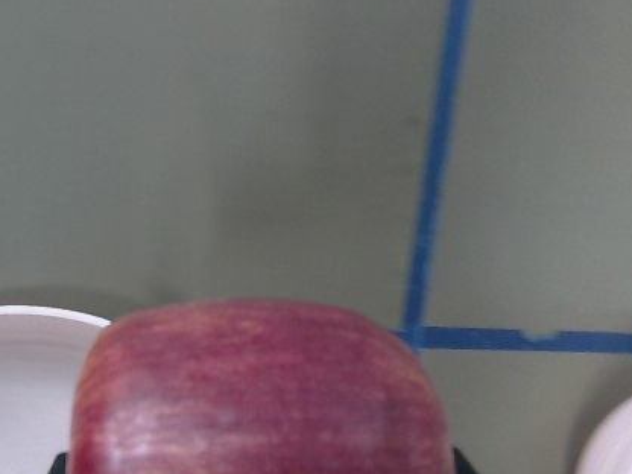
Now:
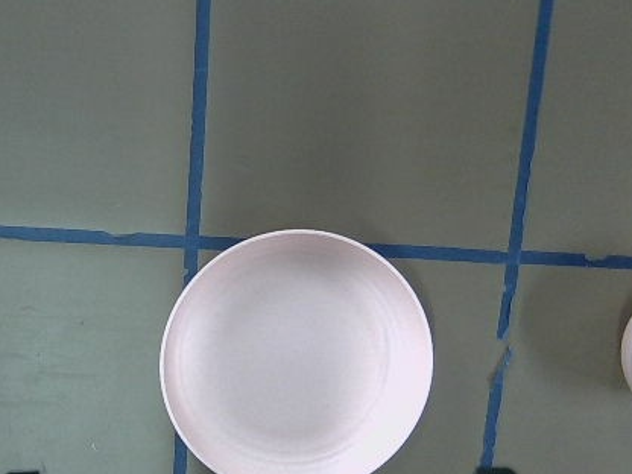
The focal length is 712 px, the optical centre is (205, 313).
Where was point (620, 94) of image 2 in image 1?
[578, 63]
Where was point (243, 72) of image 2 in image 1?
out of view
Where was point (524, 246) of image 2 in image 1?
[427, 320]
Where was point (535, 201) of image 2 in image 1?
[443, 243]
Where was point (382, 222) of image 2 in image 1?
[182, 282]
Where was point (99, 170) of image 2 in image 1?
out of view
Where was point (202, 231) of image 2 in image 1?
out of view
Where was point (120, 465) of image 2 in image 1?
out of view
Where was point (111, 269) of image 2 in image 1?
out of view
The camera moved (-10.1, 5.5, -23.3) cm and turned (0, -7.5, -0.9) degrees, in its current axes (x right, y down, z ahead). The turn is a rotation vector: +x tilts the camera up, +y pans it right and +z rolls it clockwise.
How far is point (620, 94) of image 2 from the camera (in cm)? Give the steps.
Match in image 1: (578, 63)
Lens distortion: small
Corrected for the turn = (578, 63) rotated by (0, 7.5, 0.9) degrees = (711, 49)
Disparity in x = 711 - 620 = 91 px
Pixels from centre = 711 - 205 = 506 px
Depth = (focal length × move right - pixels from centre × move ahead) / disparity = (712 × (-10.1) - 506 × (-23.3)) / 91 = (-7191.2 - (-11789.8)) / 91 = 4598.6 / 91 = 50.5 cm
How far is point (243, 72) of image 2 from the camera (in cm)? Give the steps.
Match in image 1: out of view, so can't triangulate
Estimated depth ≈ 50.3 cm
